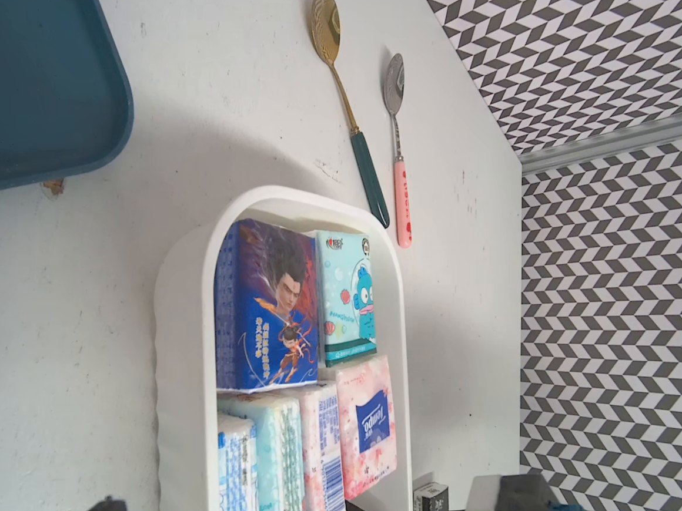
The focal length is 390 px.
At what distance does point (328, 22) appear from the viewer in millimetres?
335

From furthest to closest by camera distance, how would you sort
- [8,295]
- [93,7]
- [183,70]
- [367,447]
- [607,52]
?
[607,52], [367,447], [183,70], [93,7], [8,295]

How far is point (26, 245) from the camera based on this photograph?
15.6cm

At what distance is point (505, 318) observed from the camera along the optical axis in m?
0.73

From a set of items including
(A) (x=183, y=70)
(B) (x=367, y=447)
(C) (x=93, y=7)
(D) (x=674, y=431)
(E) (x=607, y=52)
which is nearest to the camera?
(C) (x=93, y=7)

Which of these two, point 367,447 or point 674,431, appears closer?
point 367,447

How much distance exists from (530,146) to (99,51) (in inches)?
33.13

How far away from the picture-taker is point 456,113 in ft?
1.92

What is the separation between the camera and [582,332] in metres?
0.79

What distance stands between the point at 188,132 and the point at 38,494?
18.8 centimetres

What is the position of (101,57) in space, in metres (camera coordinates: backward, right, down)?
(-0.181, -0.115, -0.089)

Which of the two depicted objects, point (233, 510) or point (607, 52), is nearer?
point (233, 510)

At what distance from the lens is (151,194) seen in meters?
0.21

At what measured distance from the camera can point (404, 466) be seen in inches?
11.39

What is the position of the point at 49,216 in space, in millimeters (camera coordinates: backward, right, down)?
(-164, -132, -16)

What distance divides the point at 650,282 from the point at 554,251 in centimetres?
15.1

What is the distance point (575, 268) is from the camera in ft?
2.67

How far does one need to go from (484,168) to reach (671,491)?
0.57 m

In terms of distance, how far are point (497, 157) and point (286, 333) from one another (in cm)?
63.8

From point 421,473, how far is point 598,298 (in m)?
0.53

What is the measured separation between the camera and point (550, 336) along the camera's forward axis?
0.81 meters

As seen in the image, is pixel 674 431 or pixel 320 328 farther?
pixel 674 431

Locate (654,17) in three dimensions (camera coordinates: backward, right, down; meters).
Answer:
(-0.591, 0.399, -0.289)
